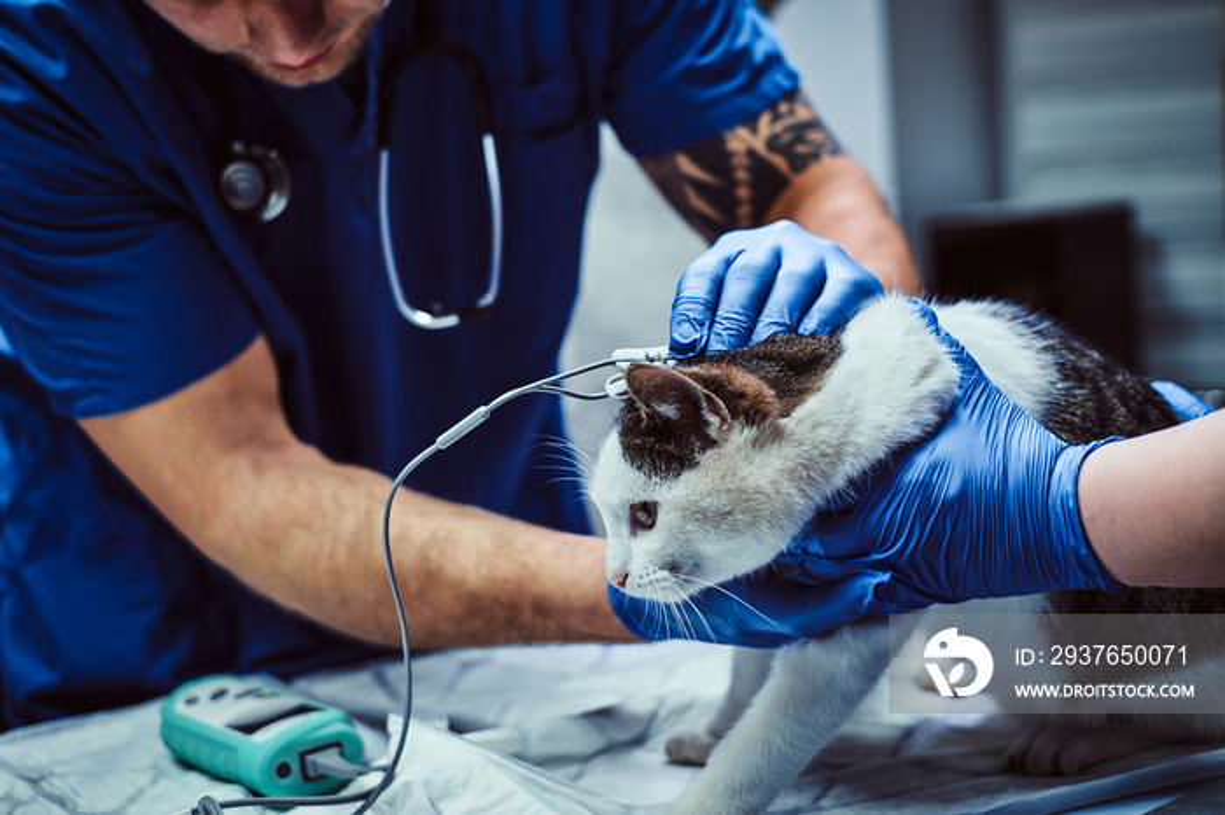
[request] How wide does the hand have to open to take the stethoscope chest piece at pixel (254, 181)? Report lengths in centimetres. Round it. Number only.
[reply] 5
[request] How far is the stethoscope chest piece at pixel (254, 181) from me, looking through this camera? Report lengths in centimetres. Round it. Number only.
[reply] 73
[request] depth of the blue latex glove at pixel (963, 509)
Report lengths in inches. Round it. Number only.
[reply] 22
